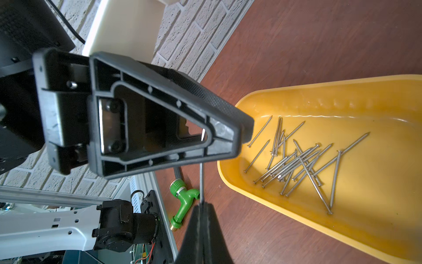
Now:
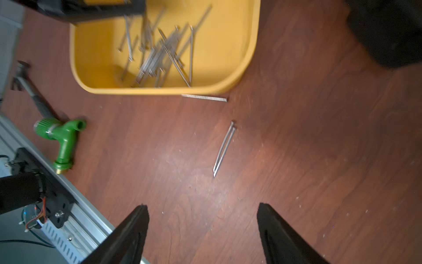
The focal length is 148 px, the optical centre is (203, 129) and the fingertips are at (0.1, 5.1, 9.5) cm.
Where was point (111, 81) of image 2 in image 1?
[238, 173]
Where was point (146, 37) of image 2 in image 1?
[279, 144]
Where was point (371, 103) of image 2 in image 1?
out of view
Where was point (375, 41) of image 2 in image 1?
out of view
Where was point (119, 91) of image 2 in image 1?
[250, 196]
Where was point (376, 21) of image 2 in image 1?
out of view
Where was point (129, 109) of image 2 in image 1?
[246, 202]
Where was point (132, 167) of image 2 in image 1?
out of view
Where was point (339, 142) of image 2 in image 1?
out of view
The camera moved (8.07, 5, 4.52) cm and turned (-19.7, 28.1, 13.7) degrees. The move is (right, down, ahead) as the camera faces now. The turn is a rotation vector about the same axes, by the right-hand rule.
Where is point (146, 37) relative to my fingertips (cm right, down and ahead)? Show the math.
Same point in image 1: (279, 144)
Lens distortion: small
Corrected for the turn = (279, 144) rotated by (19.7, -28.1, -13.7) degrees = (197, 84)
Disparity in x = 197 - 146 = 51 px
Pixels from centre = 197 - 203 = -6 px
Depth = (focal length * move right - pixels from centre * move ahead) / disparity = (148 * 8.07 - (-6) * 4.52) / 51 = (1194.36 - (-27.12)) / 51 = 1221.48 / 51 = 24.0 cm
Right of the camera ~ -9.2 cm
Down from the camera ~ -13.9 cm
From the fingertips = (right, down, depth) - fingertips = (-9.2, -13.9, 24.0) - (0.1, 5.1, 9.5) = (-9.3, -19.0, 14.5) cm
Between the fingers? no
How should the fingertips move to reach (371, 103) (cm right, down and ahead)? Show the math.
Same point in image 1: out of view, so can't triangulate
Depth ~ 16.3 cm
Right of the camera ~ 18.5 cm
Down from the camera ~ -2.7 cm
From the fingertips = (right, down, depth) - fingertips = (18.5, -2.7, 16.3) - (0.1, 5.1, 9.5) = (18.4, -7.8, 6.8) cm
Between the fingers? no
